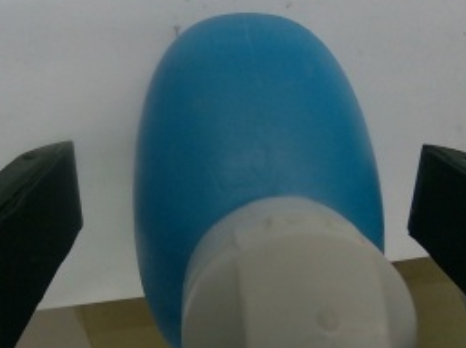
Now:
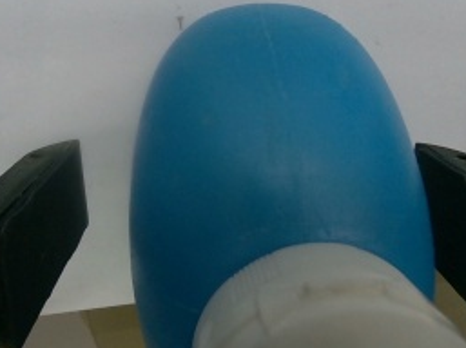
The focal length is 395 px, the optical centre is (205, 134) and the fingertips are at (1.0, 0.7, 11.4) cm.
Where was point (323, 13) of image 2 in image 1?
[298, 22]
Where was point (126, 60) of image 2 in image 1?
[125, 65]
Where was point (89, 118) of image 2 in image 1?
[90, 119]
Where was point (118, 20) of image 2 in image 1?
[119, 28]
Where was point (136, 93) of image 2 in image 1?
[135, 95]
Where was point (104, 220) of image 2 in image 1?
[100, 219]
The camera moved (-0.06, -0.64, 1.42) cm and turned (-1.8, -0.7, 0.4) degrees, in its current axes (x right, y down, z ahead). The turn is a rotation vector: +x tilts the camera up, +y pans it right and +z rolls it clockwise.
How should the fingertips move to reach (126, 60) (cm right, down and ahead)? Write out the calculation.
Match in image 1: (125, 65)
Lens distortion: small
Corrected for the turn = (125, 65) rotated by (1.8, 0.7, -0.4) degrees = (129, 53)
Shift in y = 53 - 60 = -7 px, too small to triangulate
Depth: about 21.5 cm
Right of the camera = (x - centre x) * depth / focal length = (126 - 205) * 21.5 / 395 = -4.3 cm
Down from the camera = (y - centre y) * depth / focal length = (60 - 134) * 21.5 / 395 = -4.0 cm
Offset = (right, down, depth) - fingertips = (-4.3, -4.0, 21.5) - (1.0, 0.7, 11.4) = (-5.3, -4.7, 10.1) cm
Between the fingers? no
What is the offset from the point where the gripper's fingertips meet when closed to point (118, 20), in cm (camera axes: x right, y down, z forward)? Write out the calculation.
Match in image 1: (119, 28)
Lens distortion: small
Corrected for the turn = (119, 28) rotated by (1.8, 0.7, -0.4) degrees = (123, 15)
Shift in x = 123 - 118 = 5 px, too small to triangulate
Depth: about 21.0 cm
Right of the camera = (x - centre x) * depth / focal length = (118 - 205) * 21.0 / 395 = -4.6 cm
Down from the camera = (y - centre y) * depth / focal length = (20 - 134) * 21.0 / 395 = -6.1 cm
Offset = (right, down, depth) - fingertips = (-4.6, -6.1, 21.0) - (1.0, 0.7, 11.4) = (-5.6, -6.8, 9.6) cm
Between the fingers? no
